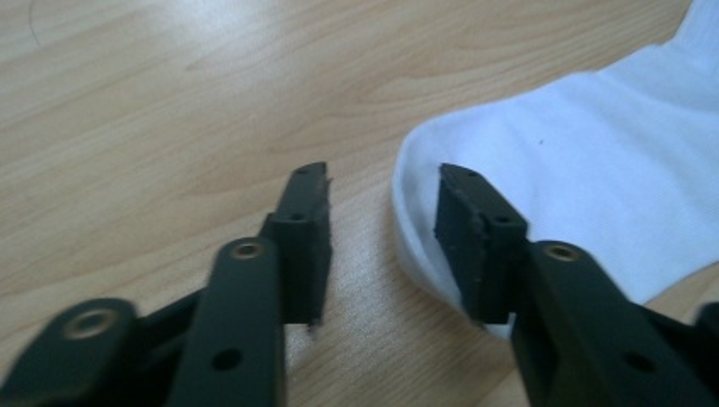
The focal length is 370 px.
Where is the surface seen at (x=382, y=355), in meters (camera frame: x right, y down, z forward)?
(0.007, 0.044, 0.106)

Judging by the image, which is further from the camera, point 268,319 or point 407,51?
point 407,51

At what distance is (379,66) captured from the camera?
6.01 inches

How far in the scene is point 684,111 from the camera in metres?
0.136

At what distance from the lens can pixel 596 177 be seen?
0.391ft

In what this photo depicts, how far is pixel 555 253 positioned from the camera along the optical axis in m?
0.075

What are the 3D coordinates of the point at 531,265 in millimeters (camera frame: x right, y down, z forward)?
(34, 12, 72)

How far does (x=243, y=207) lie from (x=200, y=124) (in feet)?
0.132

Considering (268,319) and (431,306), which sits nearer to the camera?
(268,319)

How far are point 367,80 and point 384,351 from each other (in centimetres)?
10.3

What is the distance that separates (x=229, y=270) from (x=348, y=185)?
0.217ft

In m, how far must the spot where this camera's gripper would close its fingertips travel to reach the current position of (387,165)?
0.024

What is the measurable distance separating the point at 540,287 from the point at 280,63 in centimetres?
13.1

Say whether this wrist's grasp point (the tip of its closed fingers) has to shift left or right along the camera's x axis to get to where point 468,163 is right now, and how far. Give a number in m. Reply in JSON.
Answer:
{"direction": "right", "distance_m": 0.026}

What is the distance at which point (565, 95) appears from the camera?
0.461 ft

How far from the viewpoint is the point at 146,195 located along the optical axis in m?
0.126

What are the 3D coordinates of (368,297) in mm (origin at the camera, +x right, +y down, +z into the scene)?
(3, 29, 113)

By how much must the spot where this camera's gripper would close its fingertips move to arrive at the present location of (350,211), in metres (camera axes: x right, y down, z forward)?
(-0.013, 0.001, 0.013)

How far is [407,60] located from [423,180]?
64mm

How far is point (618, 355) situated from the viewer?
51 millimetres

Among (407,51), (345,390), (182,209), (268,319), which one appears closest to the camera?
(268,319)

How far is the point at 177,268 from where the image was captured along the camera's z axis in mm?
115

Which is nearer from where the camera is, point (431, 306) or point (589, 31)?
point (431, 306)

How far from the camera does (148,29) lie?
0.160 m

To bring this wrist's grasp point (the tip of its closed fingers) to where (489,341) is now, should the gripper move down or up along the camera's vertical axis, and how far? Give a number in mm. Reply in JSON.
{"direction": "down", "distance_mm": 39}

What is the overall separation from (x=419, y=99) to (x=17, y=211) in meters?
0.147

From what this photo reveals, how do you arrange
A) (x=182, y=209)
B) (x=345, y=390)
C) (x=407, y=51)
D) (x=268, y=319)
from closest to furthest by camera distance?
(x=268, y=319) → (x=345, y=390) → (x=182, y=209) → (x=407, y=51)
